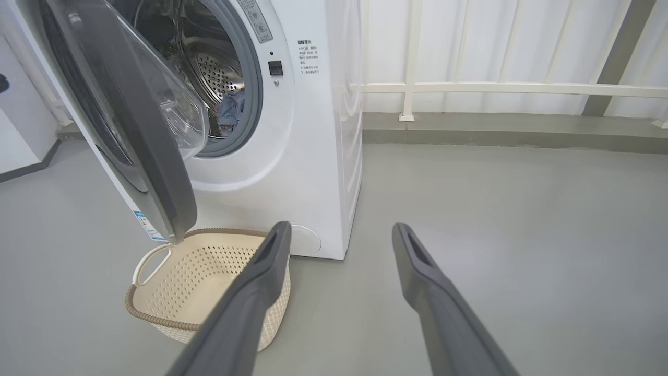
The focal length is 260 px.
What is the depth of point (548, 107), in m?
1.189
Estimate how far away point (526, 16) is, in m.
0.947
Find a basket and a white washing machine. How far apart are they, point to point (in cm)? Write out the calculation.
Basket: pixel (170, 301), depth ≈ 53.0 cm
White washing machine: pixel (195, 168), depth ≈ 56.0 cm
Offset in the image plane ≈ 28.1 cm
Depth offset = 56.0 - 53.0 = 3.0 cm
Distance = √(offset in the image plane² + depth offset²) = √(28.1² + 3.0²) = 28.3 cm
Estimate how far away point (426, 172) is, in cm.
99.0
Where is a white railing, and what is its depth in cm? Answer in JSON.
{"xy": [409, 86], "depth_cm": 111.1}
